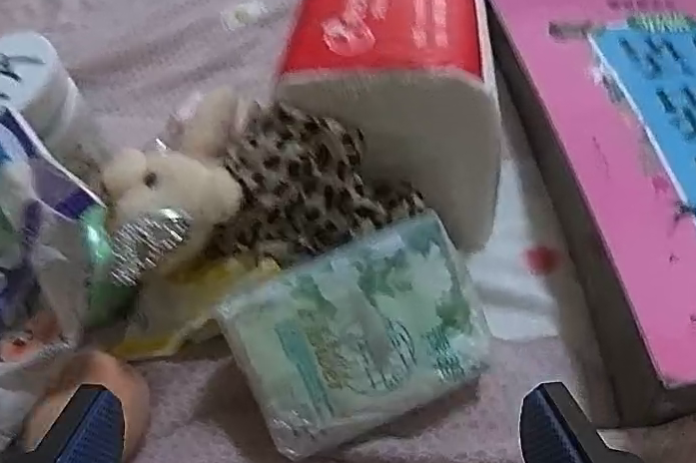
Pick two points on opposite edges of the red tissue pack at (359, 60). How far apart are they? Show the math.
Real span ≈ 7.1 cm
Edges: (284, 50), (493, 80)
Span in pixels = √((493 - 284)² + (80 - 50)²) = 211 px
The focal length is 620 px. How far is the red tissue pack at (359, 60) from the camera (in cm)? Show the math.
Distance from the camera = focal length · real span / span in pixels = 620 · 7.1 / 211 = 20.9 cm
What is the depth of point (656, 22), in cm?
31.9
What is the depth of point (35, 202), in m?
0.17
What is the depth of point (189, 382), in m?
0.21
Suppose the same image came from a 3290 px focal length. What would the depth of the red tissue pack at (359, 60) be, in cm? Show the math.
Distance from the camera = focal length · real span / span in pixels = 3290 · 7.1 / 211 = 110.7 cm
